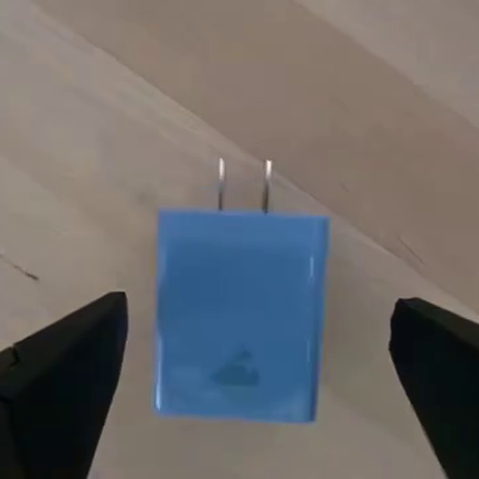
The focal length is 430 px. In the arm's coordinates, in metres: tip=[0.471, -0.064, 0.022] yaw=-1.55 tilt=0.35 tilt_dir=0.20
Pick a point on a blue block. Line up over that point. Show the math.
Blue block: pixel (241, 258)
Spot straight below the gripper: (261, 306)
Gap right in the image: about -0.005 m
Gap up in the image: about 0.012 m
Image right, in the arm's axes = (cos(yaw), sin(yaw)) = (cos(-1.55), sin(-1.55)) = (0.021, -1.000)
Image up, in the arm's axes = (-sin(yaw), cos(yaw)) = (1.000, 0.021)
Move = gap right * image right + gap up * image up = -0.005 * (0.021, -1.000) + 0.012 * (1.000, 0.021) = (0.012, 0.005) m
New position = tip + move = (0.471, -0.064) + (0.012, 0.005) = (0.483, -0.059) m
Length of the move = sqrt(0.012^2 + 0.005^2) = 0.013 m
Lined up already (within 0.02 m)? 0.013 < 0.02, so yes
